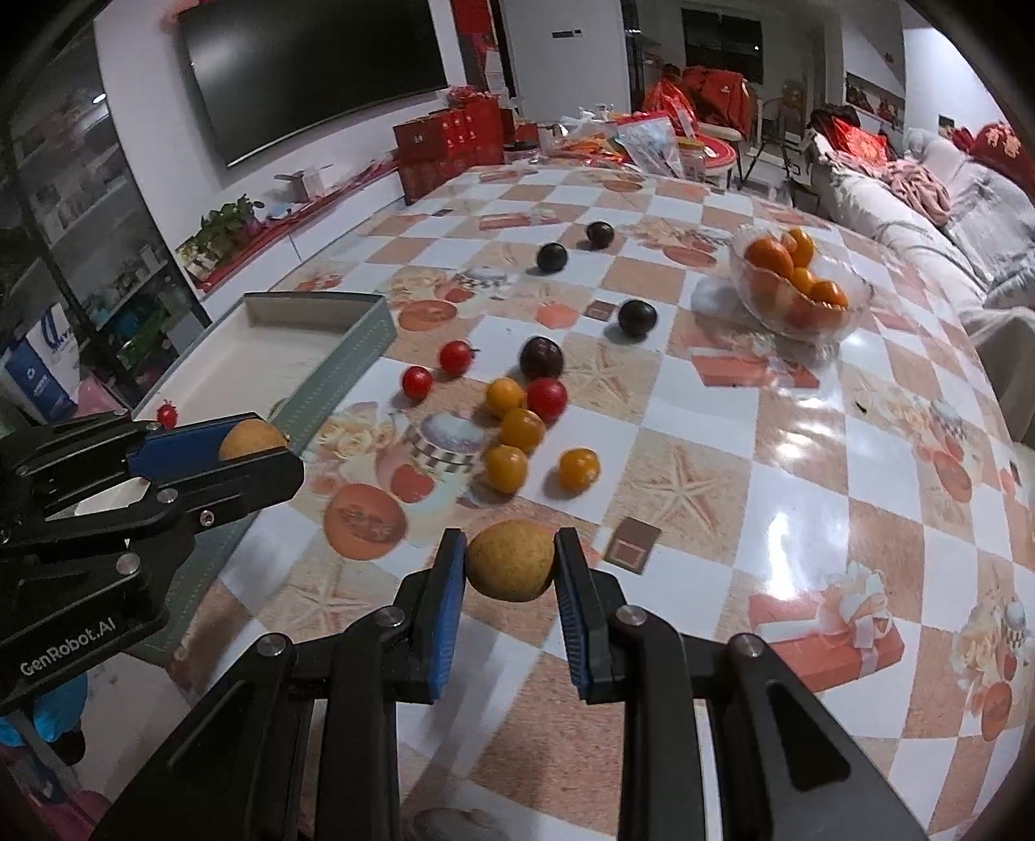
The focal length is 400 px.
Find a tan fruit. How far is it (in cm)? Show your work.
Location: (508, 556)
Endpoints: (466, 556), (552, 563)
Apparent size = sqrt((552 - 466)^2 + (563 - 556)^2) = 86 px
True size ≈ 2.5 cm
Depth = focal length * true size / apparent size = 400 * 2.5 / 86 = 11.6 cm
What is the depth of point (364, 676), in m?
0.061
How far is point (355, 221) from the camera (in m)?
1.849
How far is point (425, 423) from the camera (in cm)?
23.0
